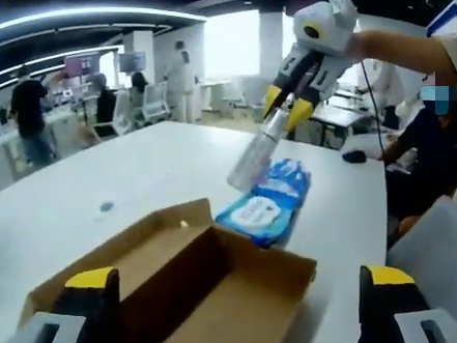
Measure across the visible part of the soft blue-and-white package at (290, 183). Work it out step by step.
Physical span ~ 10.6 cm
Opposite edges: (268, 173), (307, 192)
Span in the image = sqrt((307 - 268)**2 + (192 - 173)**2) = 43 px
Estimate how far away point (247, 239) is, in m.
0.272
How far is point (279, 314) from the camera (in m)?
0.250
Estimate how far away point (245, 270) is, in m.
0.304
